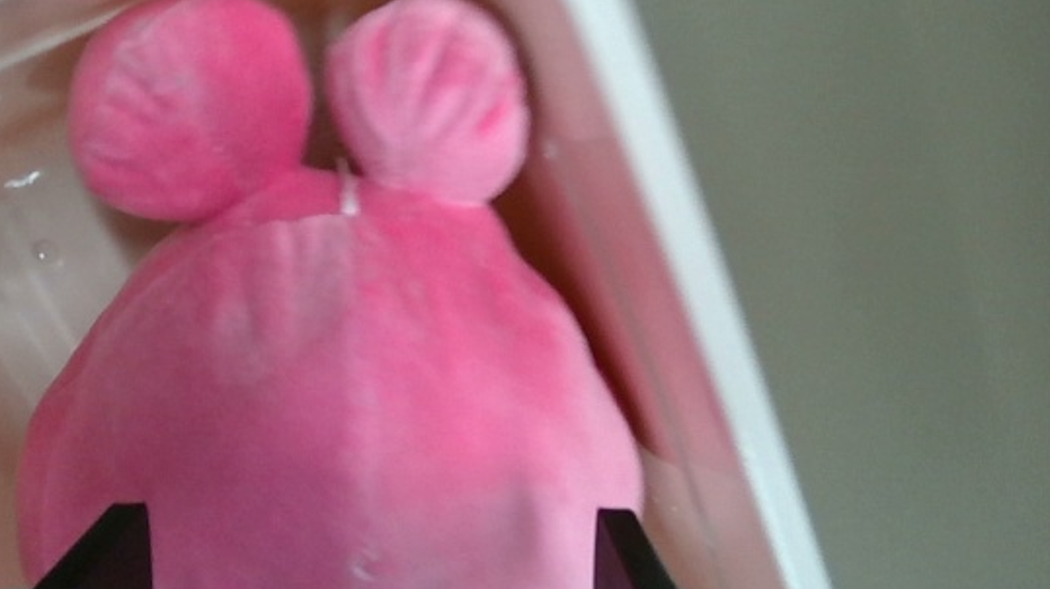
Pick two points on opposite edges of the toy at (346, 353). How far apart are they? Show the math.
True span ~ 13.6 cm
Edge pixels: (77, 353), (588, 353)
Apparent span = 588 - 77 = 511 px
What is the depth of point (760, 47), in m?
0.319
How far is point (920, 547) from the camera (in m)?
0.391
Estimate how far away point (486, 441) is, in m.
0.182
